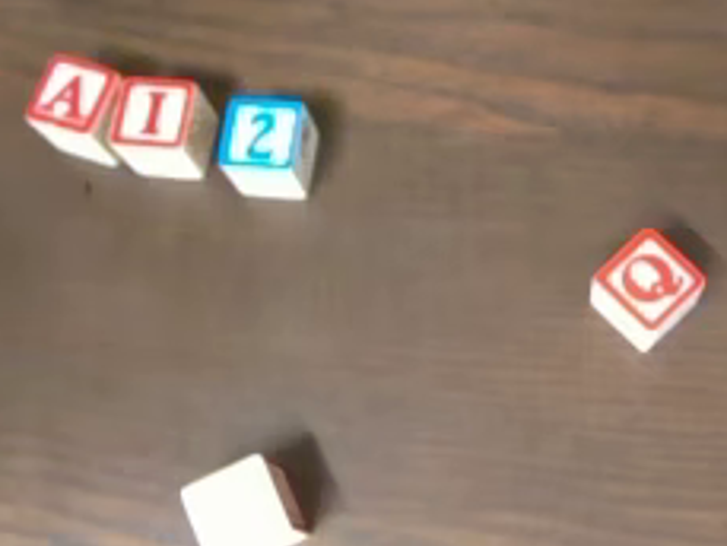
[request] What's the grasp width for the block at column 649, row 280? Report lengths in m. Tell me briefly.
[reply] About 0.036 m across.
